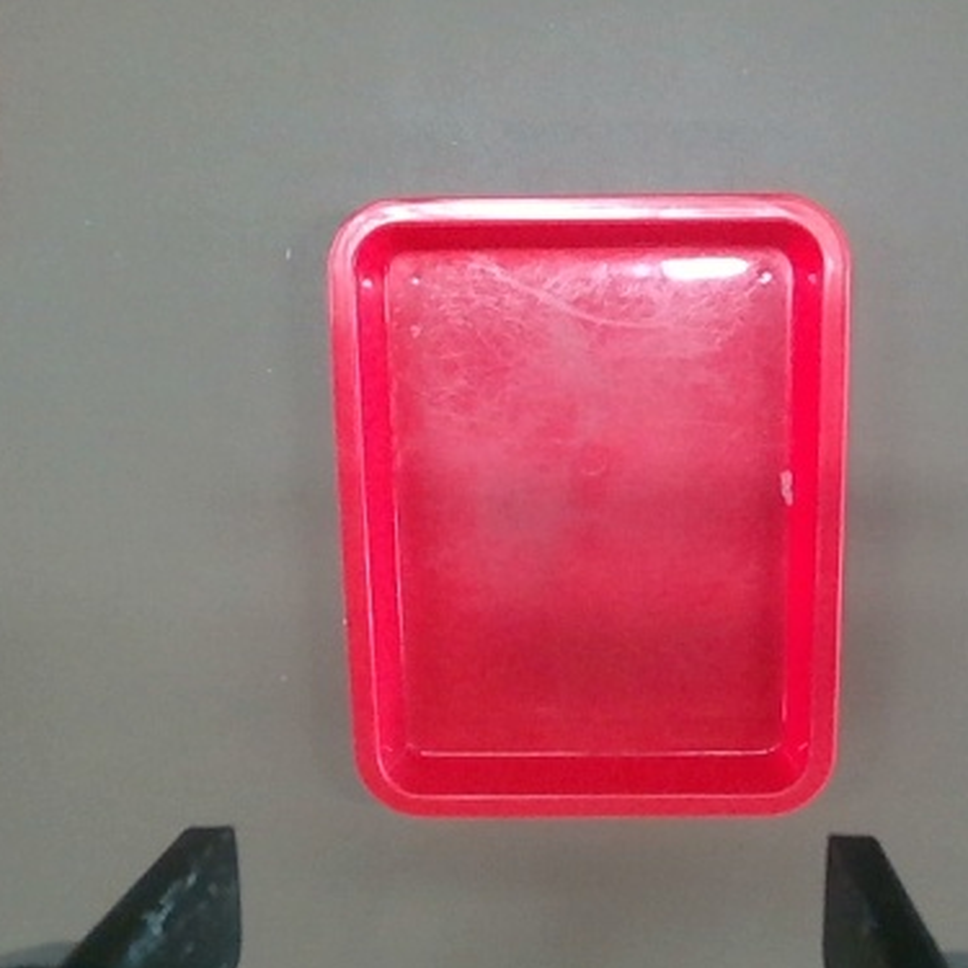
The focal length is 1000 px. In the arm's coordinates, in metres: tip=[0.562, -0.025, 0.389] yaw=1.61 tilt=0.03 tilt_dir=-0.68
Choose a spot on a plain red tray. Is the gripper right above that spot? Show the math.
Plain red tray: pixel (592, 391)
Where the gripper would land: (596, 499)
Offset right in the picture ≈ -0.002 m
Offset up in the picture ≈ 0.060 m
Picture right, in the arm's axes = (cos(yaw), sin(yaw)) = (cos(1.61), sin(1.61)) = (-0.039, 0.999)
Picture up, in the arm's axes = (-sin(yaw), cos(yaw)) = (-0.999, -0.039)
Move = offset right * picture right + offset up * picture up = -0.002 * (-0.039, 0.999) + 0.060 * (-0.999, -0.039) = (-0.060, -0.004) m
Target = tip + move = (0.562, -0.025) + (-0.060, -0.004) = (0.502, -0.029) m
Length of the move = sqrt((-0.060)^2 + (-0.004)^2) = 0.060 m
Lined up (within 0.02 m)? 0.060 >= 0.02, so no
